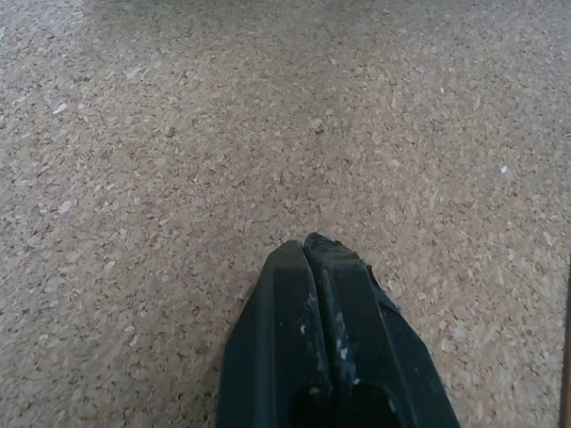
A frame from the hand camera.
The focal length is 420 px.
How far do you reckon the surface at (x=428, y=261) is from the surface at (x=277, y=29)?
a) 9 inches
b) 4 inches
b) 4 inches
So how far away from us is the surface at (x=292, y=173) in this picture?
a) 5 inches
b) 3 inches
a) 5 inches
Work out how far the surface at (x=360, y=78) is from the surface at (x=14, y=63).
a) 2 inches
b) 4 inches
b) 4 inches
Give me the depth of the surface at (x=428, y=261).
a) 6 inches
b) 4 inches
c) 3 inches
b) 4 inches
Is the surface at (x=168, y=135) in front of the surface at (x=277, y=29), as seen from the camera?
a) No
b) Yes
b) Yes
Pick the farther one: the surface at (x=14, y=63) or the surface at (x=258, y=274).
a) the surface at (x=258, y=274)
b) the surface at (x=14, y=63)
b) the surface at (x=14, y=63)
